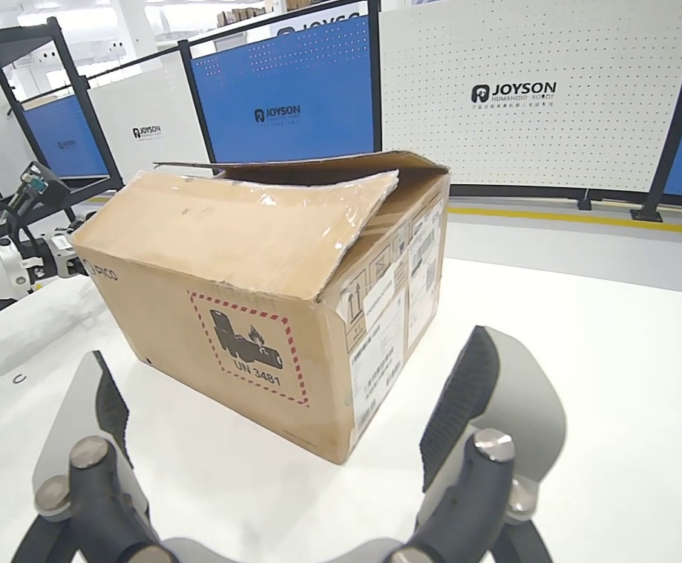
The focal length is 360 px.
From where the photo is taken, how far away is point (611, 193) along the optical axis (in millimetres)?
2189

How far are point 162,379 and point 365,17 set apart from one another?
2.429 metres

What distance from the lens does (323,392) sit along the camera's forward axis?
24.3cm

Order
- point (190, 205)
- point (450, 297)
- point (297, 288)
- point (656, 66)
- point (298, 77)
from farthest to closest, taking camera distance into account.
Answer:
1. point (298, 77)
2. point (656, 66)
3. point (450, 297)
4. point (190, 205)
5. point (297, 288)

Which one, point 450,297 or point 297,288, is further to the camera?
point 450,297

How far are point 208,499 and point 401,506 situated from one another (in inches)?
6.07

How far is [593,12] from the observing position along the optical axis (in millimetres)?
1823

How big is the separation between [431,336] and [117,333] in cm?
42.9

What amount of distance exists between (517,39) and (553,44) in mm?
178

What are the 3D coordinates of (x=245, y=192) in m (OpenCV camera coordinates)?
(-0.080, -0.070, 0.297)

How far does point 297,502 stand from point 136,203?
30.6cm

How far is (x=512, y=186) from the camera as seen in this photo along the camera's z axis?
2.367 m

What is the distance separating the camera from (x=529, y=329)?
41.4cm

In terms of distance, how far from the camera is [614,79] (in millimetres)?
1925

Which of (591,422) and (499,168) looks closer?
(591,422)

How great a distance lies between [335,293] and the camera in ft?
0.711

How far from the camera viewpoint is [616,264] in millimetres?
1744

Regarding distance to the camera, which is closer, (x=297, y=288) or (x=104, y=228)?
(x=297, y=288)

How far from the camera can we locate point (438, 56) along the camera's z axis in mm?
2152

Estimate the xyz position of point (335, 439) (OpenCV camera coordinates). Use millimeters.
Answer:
(-5, 125, 272)

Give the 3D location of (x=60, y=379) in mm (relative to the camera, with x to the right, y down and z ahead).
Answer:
(-359, 127, 409)

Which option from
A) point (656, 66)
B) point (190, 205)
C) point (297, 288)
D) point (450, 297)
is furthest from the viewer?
point (656, 66)

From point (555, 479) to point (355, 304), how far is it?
20.4cm
